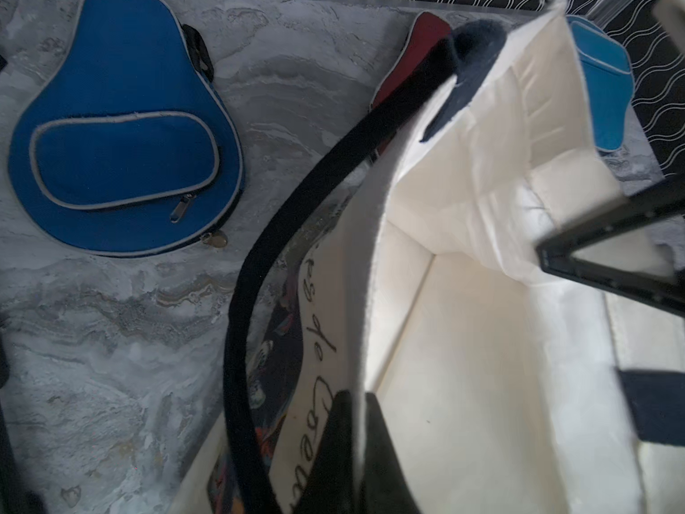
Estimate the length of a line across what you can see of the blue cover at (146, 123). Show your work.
True size ≈ 22.8 cm
Opposite edges: (79, 248), (186, 49)
Size in pixels = √((186 - 79)² + (248 - 49)²) = 226 px
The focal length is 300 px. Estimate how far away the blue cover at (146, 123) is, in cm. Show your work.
Distance from the camera = focal length × true size / size in pixels = 300 × 22.8 / 226 = 30.3 cm
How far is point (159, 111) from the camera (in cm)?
30.8
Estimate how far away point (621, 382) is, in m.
0.167
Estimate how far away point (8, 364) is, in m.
0.257
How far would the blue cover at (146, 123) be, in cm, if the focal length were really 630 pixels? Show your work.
Distance from the camera = focal length × true size / size in pixels = 630 × 22.8 / 226 = 63.6 cm
